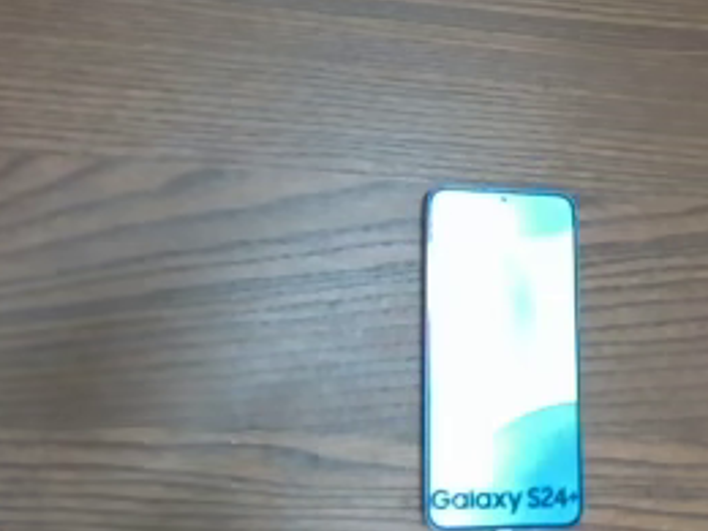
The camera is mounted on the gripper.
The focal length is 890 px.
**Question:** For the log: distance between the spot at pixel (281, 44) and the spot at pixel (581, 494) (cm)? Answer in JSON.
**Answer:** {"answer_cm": 25.6}

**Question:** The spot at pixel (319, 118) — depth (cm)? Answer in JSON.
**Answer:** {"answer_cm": 42.4}

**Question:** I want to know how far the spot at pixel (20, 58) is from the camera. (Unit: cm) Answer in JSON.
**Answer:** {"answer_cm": 40.5}

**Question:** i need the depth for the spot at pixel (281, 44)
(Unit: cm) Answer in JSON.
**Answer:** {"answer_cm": 42.5}

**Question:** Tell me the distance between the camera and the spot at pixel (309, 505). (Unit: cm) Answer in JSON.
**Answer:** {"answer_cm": 40.0}

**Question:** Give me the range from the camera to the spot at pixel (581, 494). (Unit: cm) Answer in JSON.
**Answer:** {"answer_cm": 41.3}

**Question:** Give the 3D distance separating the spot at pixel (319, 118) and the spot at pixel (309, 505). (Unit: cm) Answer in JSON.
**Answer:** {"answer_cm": 17.8}

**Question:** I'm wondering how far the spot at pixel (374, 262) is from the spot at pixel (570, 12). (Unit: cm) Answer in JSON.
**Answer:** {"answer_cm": 17.1}

